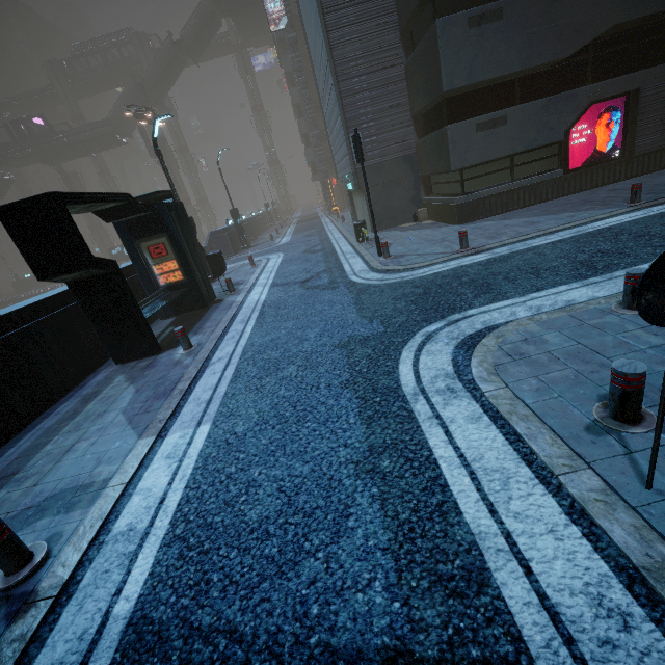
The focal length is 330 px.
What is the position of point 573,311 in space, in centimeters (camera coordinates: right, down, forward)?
(367, -33, 507)

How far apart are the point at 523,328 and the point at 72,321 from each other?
9670mm

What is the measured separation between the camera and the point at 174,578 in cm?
282

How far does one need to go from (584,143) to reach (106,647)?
17421 millimetres

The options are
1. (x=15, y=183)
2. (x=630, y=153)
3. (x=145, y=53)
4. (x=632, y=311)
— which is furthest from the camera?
(x=15, y=183)

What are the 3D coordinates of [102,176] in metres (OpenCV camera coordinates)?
(-42.87, -29.13, 61.94)

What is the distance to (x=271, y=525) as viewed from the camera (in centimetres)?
305

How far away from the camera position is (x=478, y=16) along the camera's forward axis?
10680 millimetres

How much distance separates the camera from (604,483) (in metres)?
2.61

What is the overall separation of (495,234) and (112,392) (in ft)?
36.4

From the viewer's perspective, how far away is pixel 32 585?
3113 millimetres

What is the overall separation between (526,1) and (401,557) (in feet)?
51.5

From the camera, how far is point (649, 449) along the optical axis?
2.73m

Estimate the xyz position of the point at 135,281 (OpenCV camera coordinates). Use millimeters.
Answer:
(-6583, -1720, 11117)

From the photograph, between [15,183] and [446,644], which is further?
[15,183]

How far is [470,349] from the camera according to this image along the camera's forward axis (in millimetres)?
4922

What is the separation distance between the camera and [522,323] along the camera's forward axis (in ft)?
16.8

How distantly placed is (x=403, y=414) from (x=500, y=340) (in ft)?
6.63

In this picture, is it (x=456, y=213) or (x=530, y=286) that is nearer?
(x=530, y=286)

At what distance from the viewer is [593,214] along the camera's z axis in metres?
9.57

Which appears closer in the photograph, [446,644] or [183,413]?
[446,644]

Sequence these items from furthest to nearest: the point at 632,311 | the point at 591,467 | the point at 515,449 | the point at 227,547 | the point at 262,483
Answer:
the point at 632,311, the point at 262,483, the point at 515,449, the point at 227,547, the point at 591,467

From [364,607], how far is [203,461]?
2589mm
